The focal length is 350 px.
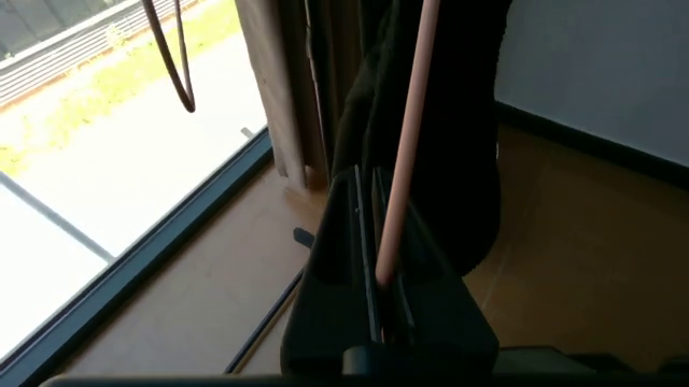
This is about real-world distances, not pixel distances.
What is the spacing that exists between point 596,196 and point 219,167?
1459 millimetres

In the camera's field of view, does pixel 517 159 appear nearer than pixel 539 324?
No

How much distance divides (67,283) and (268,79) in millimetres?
940

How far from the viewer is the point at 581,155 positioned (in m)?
1.399

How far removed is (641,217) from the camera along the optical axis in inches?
48.00

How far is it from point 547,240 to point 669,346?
1.338 ft

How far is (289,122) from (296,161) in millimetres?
180

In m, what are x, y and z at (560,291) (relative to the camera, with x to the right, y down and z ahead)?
(0.681, 0.308, 1.077)

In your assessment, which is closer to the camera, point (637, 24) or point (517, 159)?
point (637, 24)

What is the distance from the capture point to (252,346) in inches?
41.58

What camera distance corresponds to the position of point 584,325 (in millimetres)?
1018

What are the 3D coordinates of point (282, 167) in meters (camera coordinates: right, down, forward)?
(-0.237, -0.106, 1.415)

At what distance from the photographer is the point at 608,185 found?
4.293 feet

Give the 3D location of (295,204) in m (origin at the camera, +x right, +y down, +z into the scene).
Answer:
(-0.177, 0.044, 1.355)

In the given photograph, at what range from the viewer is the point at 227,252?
49.22 inches

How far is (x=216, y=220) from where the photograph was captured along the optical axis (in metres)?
1.331

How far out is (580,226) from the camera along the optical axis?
121.1 centimetres

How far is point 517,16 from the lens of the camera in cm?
125.2

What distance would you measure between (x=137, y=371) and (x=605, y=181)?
1737 mm

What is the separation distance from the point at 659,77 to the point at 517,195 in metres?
0.549
